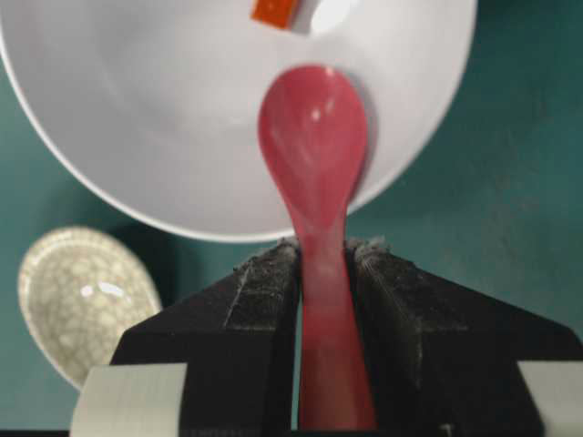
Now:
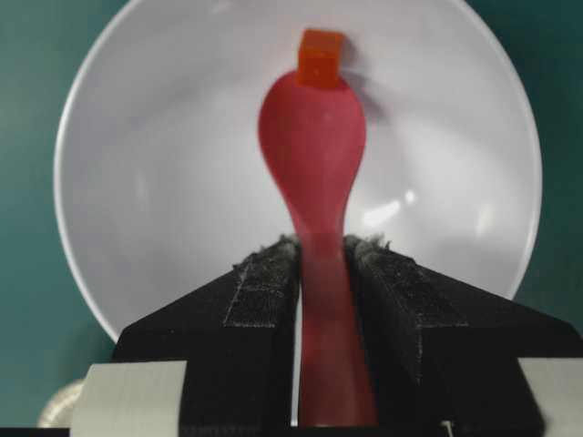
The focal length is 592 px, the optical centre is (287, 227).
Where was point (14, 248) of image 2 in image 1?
out of view
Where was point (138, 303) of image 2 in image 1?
[92, 136]
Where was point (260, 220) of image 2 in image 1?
[217, 62]
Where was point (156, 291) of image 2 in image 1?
[111, 128]
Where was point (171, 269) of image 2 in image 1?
[127, 109]
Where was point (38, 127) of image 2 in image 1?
out of view
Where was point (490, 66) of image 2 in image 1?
out of view
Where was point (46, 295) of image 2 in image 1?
[19, 158]
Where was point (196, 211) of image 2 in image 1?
[150, 54]
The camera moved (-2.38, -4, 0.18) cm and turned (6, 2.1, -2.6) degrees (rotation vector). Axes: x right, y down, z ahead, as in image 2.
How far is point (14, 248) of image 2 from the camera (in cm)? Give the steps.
In image 1: out of view, so can't triangulate
Depth ≈ 26.7 cm
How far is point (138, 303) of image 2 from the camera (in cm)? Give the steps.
In image 1: (92, 136)
Lens distortion: small
Without the rotation = (92, 136) rotated by (-6, -2.1, 2.6) degrees = (73, 189)
Disparity in y = 189 − 303 = -114 px
Pixels from centre = 189 − 227 = -38 px
Depth = (focal length × move down − pixels from centre × move ahead) / disparity = (592 × (-4) − (-38) × 0.18) / (-114) = (-2368 − (-6.84)) / (-114) = -2361.16 / (-114) = 20.7 cm
